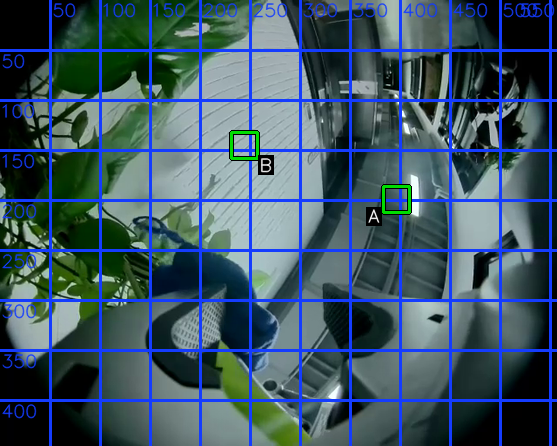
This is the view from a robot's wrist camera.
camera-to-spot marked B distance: 0.7 metres.
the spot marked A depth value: 2.4 metres.
